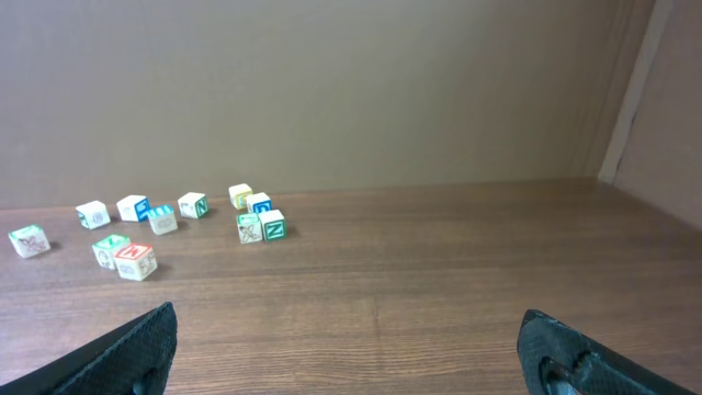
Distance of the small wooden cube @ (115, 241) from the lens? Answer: Approximately 44 cm
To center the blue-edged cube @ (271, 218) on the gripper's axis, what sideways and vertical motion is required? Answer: Left: 11 cm, down: 16 cm
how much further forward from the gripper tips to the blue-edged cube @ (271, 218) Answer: Approximately 36 cm
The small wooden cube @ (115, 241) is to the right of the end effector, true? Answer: No
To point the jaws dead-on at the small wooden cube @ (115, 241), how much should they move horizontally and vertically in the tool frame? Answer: Left: 29 cm, down: 16 cm
